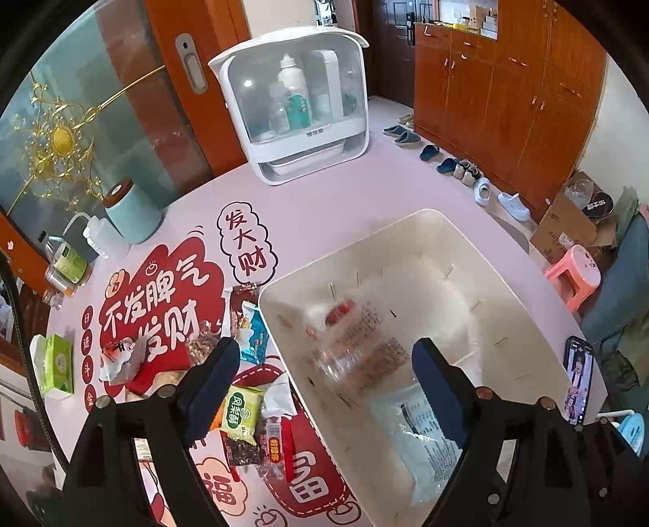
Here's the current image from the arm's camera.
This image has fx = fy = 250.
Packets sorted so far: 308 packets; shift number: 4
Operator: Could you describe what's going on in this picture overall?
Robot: A gripper's dark jaws reach over a table with a pale pink cover, where small wrapped packets are piled beside a large cream plastic bin holding a few clear packages. A clear-fronted case with bottles stands at the back of the table. Beyond it are wooden cabinets, a row of shoes on the floor and a small pink stool.
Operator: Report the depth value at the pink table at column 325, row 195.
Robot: 17.9 inches
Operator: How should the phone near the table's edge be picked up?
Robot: Grip it gently by its sides, keeping pressure off the lit screen and taking care not to push it off the edge.
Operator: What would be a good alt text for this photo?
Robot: A gripper above a pink-covered table with a pile of colourful packets next to a large cream bin.
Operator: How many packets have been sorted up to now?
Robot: 308 packets
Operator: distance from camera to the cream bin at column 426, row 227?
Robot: 12.0 inches
